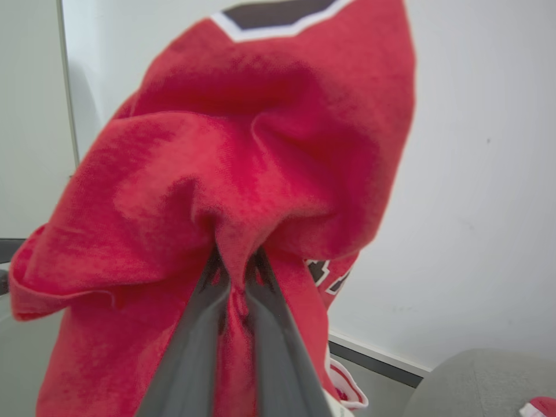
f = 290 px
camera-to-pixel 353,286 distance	0.71 m
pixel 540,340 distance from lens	0.56 m
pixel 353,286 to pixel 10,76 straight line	0.96 m
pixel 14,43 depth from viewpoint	0.58 m
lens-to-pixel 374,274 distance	0.68 m
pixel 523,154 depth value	0.52 m
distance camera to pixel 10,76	0.59 m
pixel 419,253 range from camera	0.63 m
